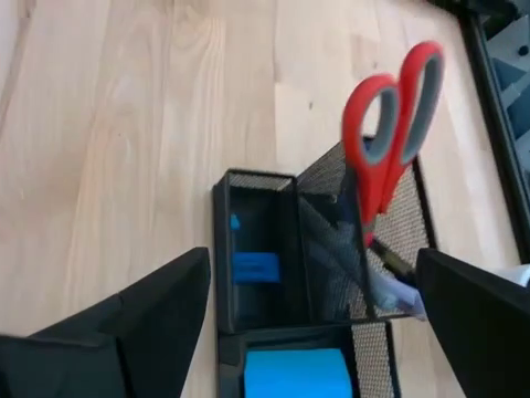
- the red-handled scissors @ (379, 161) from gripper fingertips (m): 0.10
